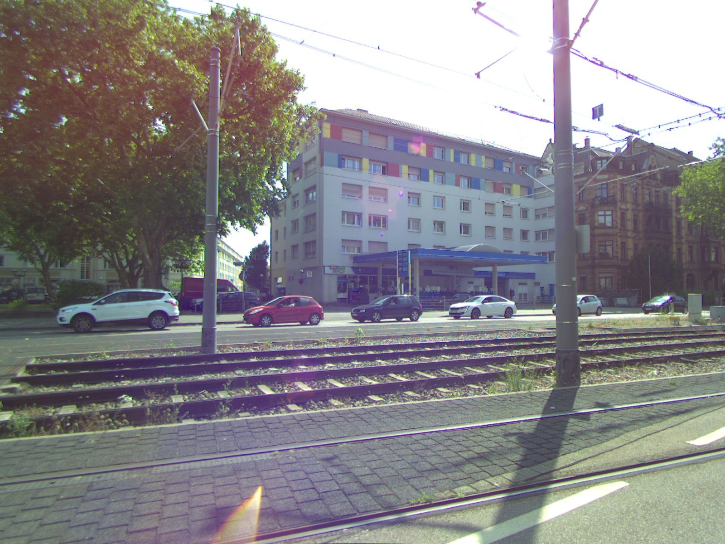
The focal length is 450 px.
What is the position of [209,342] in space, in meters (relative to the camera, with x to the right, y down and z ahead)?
(-3.89, 1.71, 11.29)

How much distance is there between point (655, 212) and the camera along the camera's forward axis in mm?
57734

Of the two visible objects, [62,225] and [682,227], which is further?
[682,227]

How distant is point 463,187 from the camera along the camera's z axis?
54.5 m

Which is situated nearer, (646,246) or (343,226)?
(343,226)

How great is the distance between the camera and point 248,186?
2730 cm

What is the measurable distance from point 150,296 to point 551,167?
16.6 meters

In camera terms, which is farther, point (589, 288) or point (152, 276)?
point (589, 288)

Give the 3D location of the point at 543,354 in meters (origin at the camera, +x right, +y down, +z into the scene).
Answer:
(4.40, 1.92, 10.82)

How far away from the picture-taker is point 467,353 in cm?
1118

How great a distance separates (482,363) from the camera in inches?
387

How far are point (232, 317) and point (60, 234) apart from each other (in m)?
23.6

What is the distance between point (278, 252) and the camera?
58411 mm

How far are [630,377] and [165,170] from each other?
848 inches

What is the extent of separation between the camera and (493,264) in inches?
1842

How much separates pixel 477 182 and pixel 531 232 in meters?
11.3

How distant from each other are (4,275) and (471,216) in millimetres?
67238

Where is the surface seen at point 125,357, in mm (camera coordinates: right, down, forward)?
(-4992, 1720, 9347)

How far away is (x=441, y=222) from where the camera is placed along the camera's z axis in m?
52.9

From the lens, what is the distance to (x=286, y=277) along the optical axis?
5294 centimetres

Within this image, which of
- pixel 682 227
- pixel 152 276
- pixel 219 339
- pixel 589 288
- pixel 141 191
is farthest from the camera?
pixel 682 227

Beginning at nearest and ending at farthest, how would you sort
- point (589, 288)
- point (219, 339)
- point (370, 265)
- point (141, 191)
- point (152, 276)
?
point (219, 339) < point (141, 191) < point (152, 276) < point (370, 265) < point (589, 288)

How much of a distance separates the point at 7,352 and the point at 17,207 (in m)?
23.9
